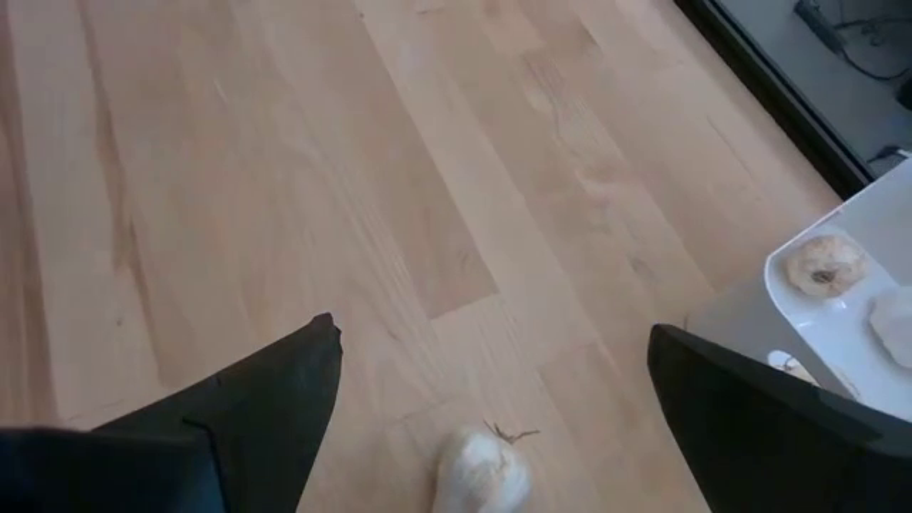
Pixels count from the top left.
**Question:** Under 10 centimetres from my fingertips to the whitish garlic bulb located at [828, 264]? Answer yes or no.
**Answer:** no

